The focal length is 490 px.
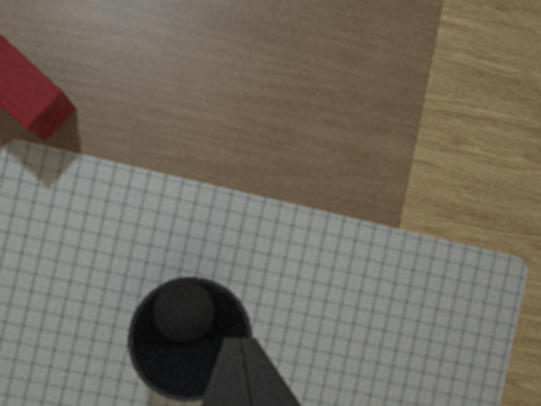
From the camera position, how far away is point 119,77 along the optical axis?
0.399 meters

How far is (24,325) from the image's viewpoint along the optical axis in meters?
0.376

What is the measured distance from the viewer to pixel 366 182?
445 mm

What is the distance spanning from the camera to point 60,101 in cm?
34.3

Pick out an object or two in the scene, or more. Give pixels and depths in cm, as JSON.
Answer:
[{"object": "cup", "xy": [184, 335], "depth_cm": 40.1}, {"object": "block", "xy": [16, 84], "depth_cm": 32.6}]

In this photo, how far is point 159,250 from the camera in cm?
40.2

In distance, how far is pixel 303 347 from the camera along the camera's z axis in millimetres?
428

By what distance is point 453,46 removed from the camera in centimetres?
117.3

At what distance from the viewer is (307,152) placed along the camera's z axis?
433 mm
